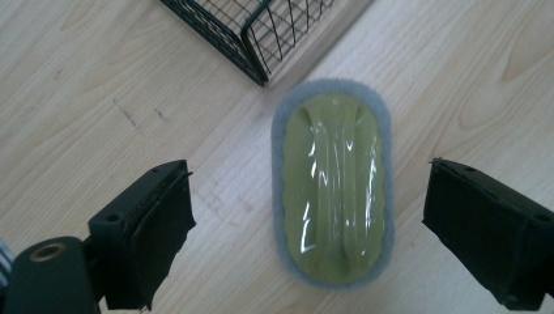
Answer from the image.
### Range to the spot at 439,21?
20.1 cm

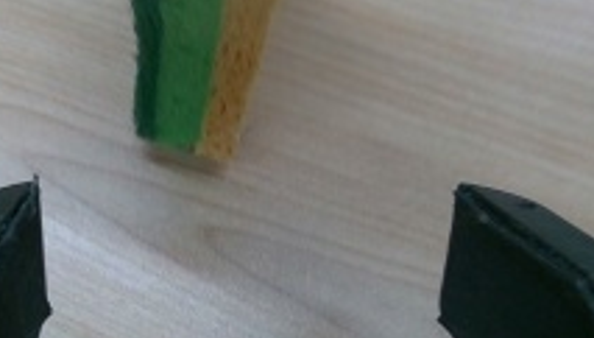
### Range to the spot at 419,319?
14.6 cm

